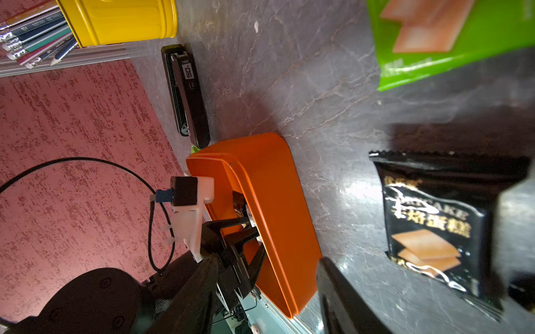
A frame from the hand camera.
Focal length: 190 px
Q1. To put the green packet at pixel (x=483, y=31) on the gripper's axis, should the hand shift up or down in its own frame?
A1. You'd move up.

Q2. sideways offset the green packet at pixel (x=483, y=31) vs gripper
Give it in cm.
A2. It's 7.0 cm to the right.

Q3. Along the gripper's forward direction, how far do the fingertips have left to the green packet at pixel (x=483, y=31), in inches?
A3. 0.4 in more.

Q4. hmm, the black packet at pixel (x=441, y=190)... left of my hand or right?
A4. Right for the black packet at pixel (x=441, y=190).

